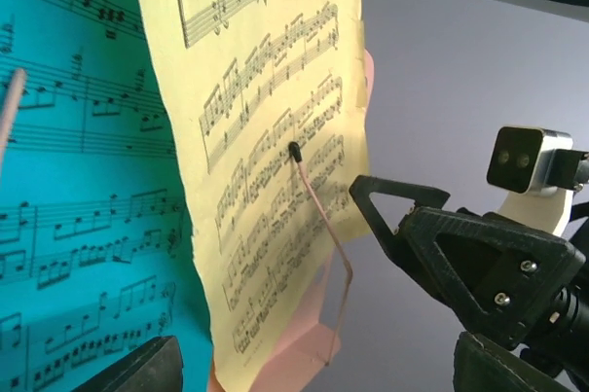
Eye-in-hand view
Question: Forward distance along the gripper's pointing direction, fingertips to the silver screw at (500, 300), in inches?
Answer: Approx. 3.2 inches.

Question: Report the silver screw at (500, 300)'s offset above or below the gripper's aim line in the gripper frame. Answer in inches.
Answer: Shift 1.8 inches down.

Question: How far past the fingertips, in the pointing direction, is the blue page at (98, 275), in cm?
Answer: The blue page at (98, 275) is 4.6 centimetres ahead.

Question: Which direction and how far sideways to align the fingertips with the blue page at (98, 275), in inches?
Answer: 3.2 inches left or so.

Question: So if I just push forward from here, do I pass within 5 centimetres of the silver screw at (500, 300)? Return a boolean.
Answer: False

